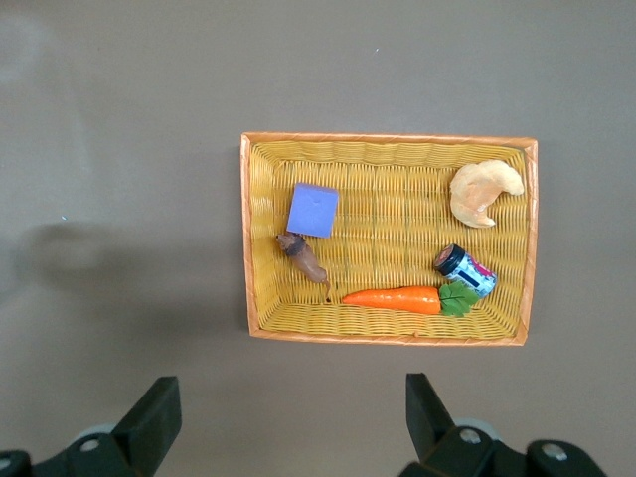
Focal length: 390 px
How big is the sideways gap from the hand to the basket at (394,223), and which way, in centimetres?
Right by 12.5 cm
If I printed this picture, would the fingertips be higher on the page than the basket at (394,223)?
No
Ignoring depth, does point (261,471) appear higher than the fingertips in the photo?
No
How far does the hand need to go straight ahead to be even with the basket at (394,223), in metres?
0.416 m
